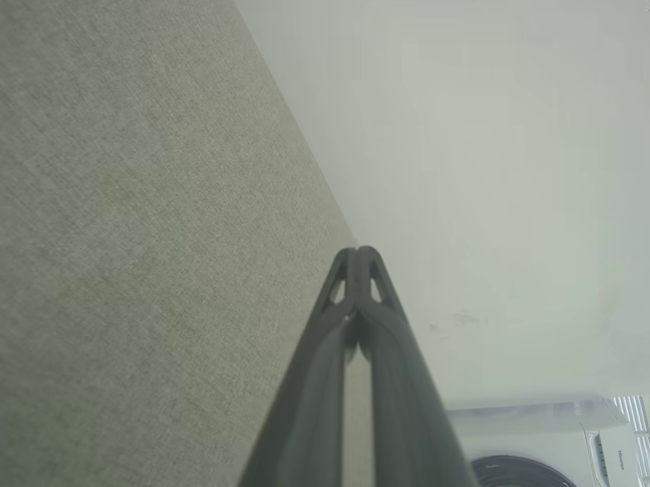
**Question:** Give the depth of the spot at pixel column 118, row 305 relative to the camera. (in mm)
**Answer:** 170 millimetres

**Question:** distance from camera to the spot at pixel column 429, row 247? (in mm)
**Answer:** 753 millimetres

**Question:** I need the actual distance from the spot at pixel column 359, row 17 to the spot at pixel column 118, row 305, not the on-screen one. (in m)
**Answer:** 0.52 metres

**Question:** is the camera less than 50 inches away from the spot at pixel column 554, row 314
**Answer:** yes

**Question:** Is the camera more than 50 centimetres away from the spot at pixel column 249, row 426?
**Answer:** no

